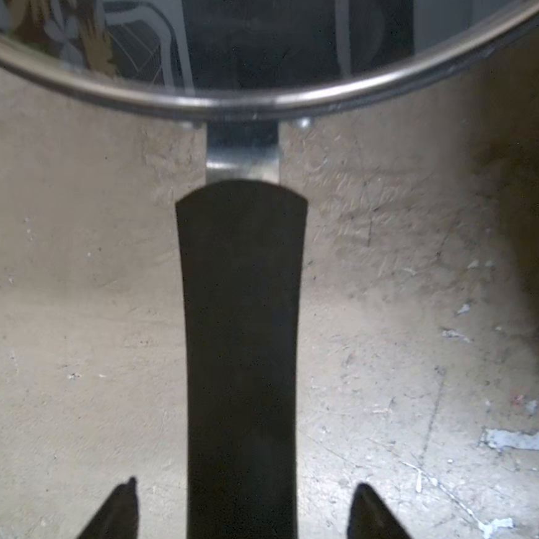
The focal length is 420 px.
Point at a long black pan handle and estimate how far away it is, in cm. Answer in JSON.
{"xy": [243, 328], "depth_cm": 10.5}
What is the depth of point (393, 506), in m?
0.20
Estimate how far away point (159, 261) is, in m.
0.20
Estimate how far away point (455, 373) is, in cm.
19.8
